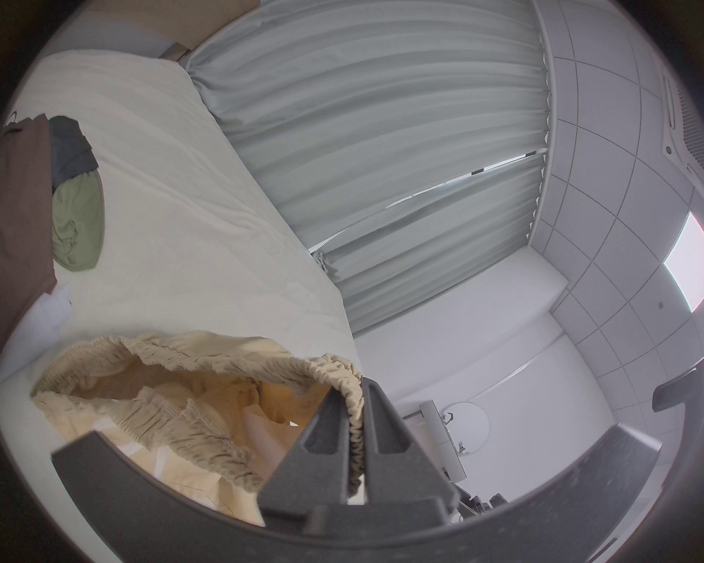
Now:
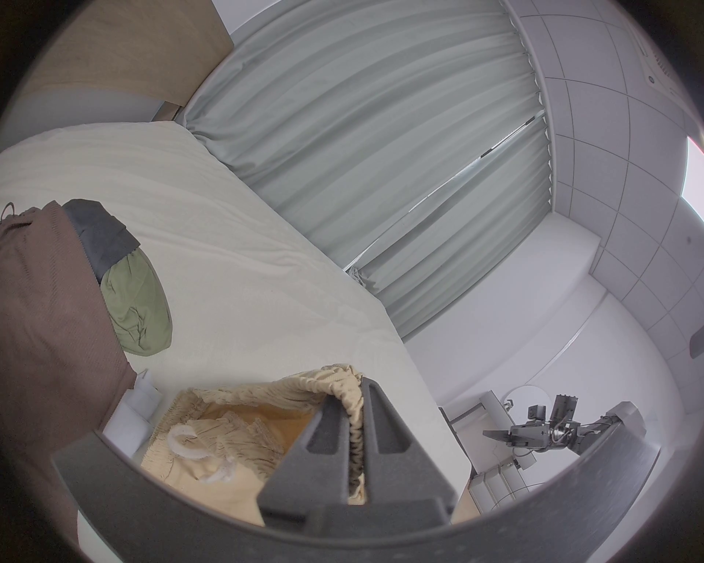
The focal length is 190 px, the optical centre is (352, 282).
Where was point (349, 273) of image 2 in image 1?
[313, 255]
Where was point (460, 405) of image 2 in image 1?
[400, 408]
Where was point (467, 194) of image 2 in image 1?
[447, 206]
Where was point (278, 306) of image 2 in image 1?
[218, 262]
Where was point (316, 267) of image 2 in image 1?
[277, 238]
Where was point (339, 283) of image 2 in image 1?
[297, 260]
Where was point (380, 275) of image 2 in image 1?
[344, 265]
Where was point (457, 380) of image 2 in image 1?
[400, 383]
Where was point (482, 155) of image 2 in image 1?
[473, 172]
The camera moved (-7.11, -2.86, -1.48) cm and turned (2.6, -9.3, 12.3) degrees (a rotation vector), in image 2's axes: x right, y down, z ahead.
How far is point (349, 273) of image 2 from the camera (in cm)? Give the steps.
Match in image 1: (313, 255)
Lens distortion: small
Corrected for the turn = (313, 255) rotated by (-2.6, 9.3, -12.3) degrees = (340, 270)
Parallax in x = 340 − 349 = -9 px, too small to triangulate
Depth ≈ 147.3 cm
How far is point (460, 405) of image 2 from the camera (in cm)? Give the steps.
Match in image 1: (400, 408)
Lens distortion: too large to triangulate
Depth ≈ 179.0 cm
